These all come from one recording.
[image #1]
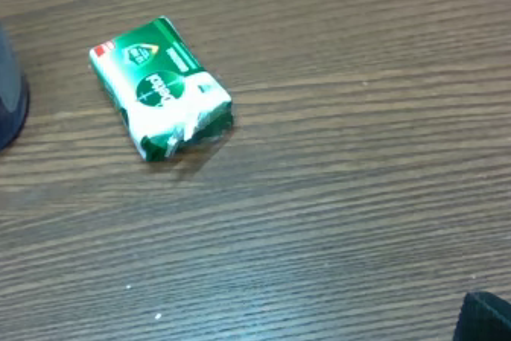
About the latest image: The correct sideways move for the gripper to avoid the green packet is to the right.
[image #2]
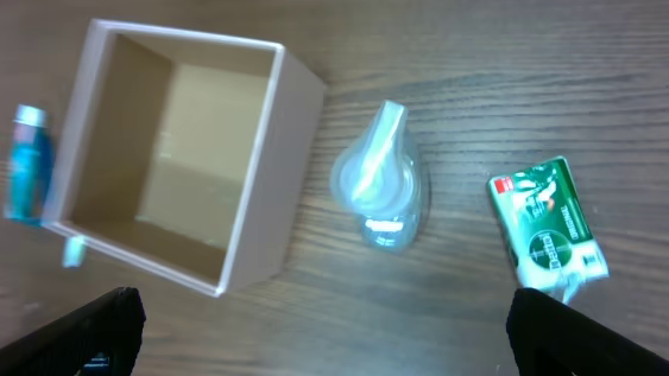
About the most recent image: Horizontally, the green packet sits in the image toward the right.
